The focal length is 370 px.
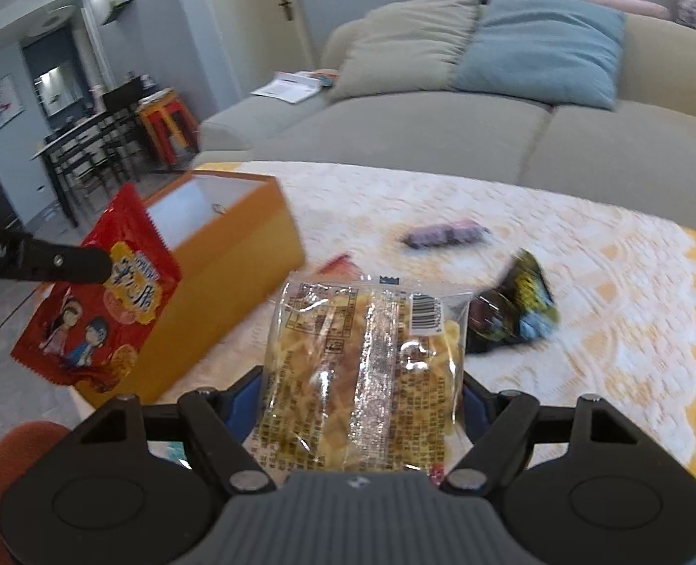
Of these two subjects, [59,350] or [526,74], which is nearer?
[59,350]

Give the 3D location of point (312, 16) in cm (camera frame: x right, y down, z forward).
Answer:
(-18.1, -128.6, 144.4)

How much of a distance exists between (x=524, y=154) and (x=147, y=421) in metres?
0.663

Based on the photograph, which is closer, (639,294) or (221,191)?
(639,294)

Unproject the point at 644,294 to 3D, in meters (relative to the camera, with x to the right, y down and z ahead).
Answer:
(0.285, 0.011, 0.272)

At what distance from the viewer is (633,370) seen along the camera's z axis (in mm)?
224

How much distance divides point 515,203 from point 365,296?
0.370 metres

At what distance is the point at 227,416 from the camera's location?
0.316 feet

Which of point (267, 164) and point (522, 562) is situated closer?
point (522, 562)

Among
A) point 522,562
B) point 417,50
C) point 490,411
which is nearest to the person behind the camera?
point 522,562

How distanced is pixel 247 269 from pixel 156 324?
0.365 feet

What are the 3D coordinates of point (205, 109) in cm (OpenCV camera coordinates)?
(-105.3, -126.7, 235.3)

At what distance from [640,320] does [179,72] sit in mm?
2987

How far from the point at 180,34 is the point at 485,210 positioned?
2.622m

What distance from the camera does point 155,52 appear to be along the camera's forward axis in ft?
7.341

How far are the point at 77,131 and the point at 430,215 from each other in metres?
3.101

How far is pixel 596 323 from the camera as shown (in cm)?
26.9

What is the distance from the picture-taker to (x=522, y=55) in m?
0.696

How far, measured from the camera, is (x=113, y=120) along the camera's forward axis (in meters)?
2.514

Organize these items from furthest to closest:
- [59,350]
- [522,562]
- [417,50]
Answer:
[417,50] > [59,350] > [522,562]

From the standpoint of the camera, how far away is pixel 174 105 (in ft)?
7.468

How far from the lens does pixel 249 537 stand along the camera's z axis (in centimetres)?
4.1

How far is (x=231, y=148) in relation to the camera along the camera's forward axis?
1007mm
